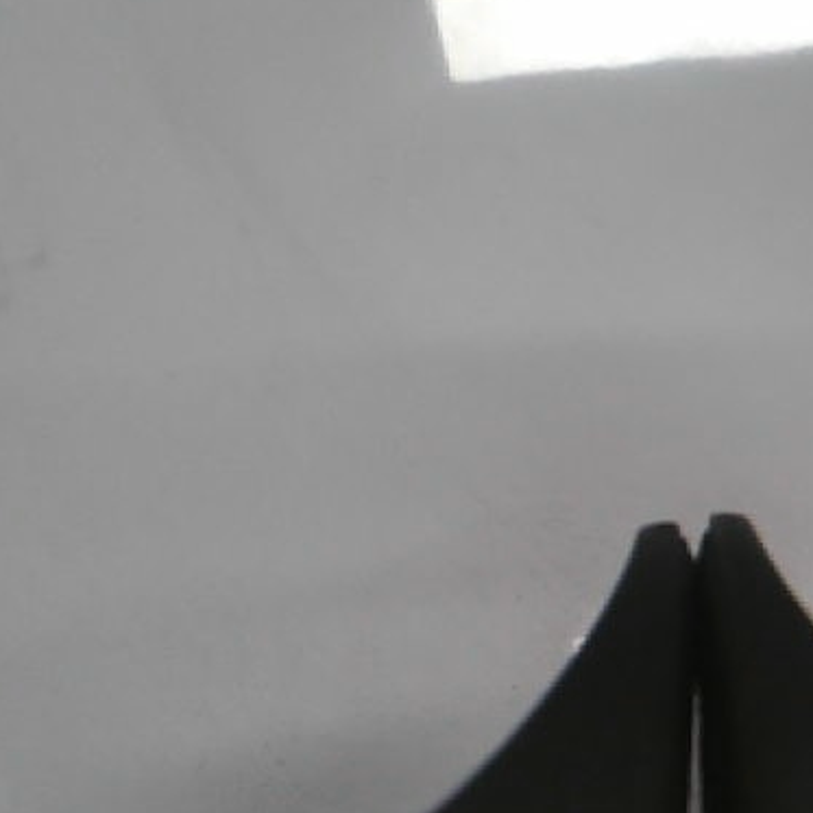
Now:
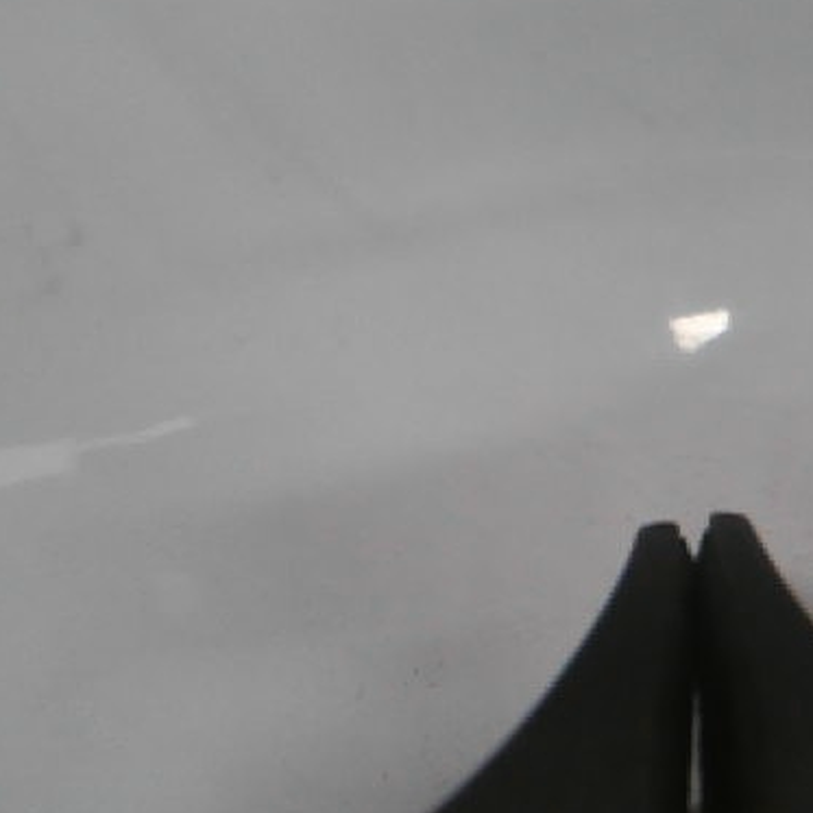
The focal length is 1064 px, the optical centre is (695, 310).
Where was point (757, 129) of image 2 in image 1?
[693, 261]
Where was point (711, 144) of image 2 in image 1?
[650, 269]
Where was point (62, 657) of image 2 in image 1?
out of view
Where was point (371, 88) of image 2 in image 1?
[354, 180]
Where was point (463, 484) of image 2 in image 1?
[355, 560]
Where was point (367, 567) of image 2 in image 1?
[236, 637]
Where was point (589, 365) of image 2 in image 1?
[504, 455]
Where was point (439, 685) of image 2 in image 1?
[281, 780]
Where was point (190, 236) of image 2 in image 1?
[149, 285]
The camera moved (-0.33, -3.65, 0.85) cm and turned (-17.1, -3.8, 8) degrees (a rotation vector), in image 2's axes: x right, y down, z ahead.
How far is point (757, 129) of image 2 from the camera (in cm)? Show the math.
Same point in image 1: (693, 261)
Lens distortion: small
Without the rotation = (693, 261) rotated by (17.1, 3.8, -8) degrees = (736, -76)
Parallax in y = -76 - 129 = -205 px
Pixels from centre = -76 - 310 = -386 px
Depth = (focal length · move down - pixels from centre · move ahead) / parallax = (1064 · (-3.65) - (-386) · 0.85) / (-205) = (-3883.6 - (-328.1)) / (-205) = -3555.5 / (-205) = 17.3 cm
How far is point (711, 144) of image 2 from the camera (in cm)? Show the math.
Same point in image 1: (650, 269)
Lens distortion: small
Without the rotation = (650, 269) rotated by (17.1, 3.8, -8) degrees = (692, -59)
Parallax in y = -59 - 144 = -203 px
Pixels from centre = -59 - 310 = -369 px
Depth = (focal length · move down - pixels from centre · move ahead) / parallax = (1064 · (-3.65) - (-369) · 0.85) / (-203) = (-3883.6 - (-313.65)) / (-203) = -3569.95 / (-203) = 17.6 cm
